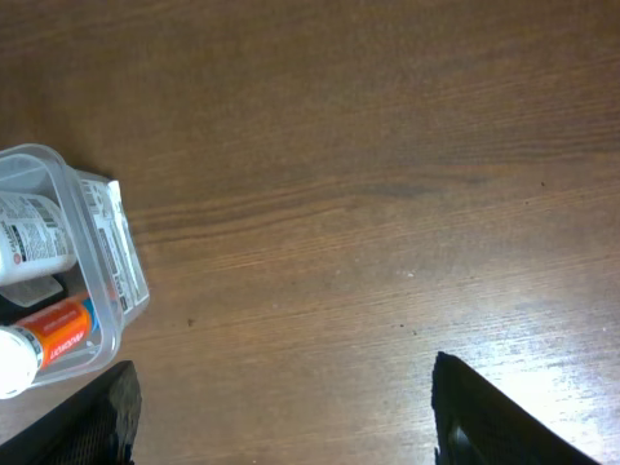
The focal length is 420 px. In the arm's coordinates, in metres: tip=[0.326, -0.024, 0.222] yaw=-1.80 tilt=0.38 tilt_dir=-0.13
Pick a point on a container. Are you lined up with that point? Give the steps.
Container: pixel (27, 168)
Where the gripper would land: (282, 260)
Offset right in the image ≈ -0.143 m
Offset up in the image ≈ 0.062 m
Image right, in the arm's axes = (cos(yaw), sin(yaw)) = (cos(-1.80), sin(-1.80)) = (-0.227, -0.974)
Image up, in the arm's axes = (-sin(yaw), cos(yaw)) = (0.974, -0.227)
Move = offset right × image right + offset up × image up = -0.143 × (-0.227, -0.974) + 0.062 × (0.974, -0.227) = (0.093, 0.125) m
Goal = tip + move = (0.326, -0.024) + (0.093, 0.125) = (0.419, 0.101) m
Length of the move = √(0.093² + 0.125²) = 0.156 m
Lined up (within 0.02 m)? 0.156 ≥ 0.02, so no
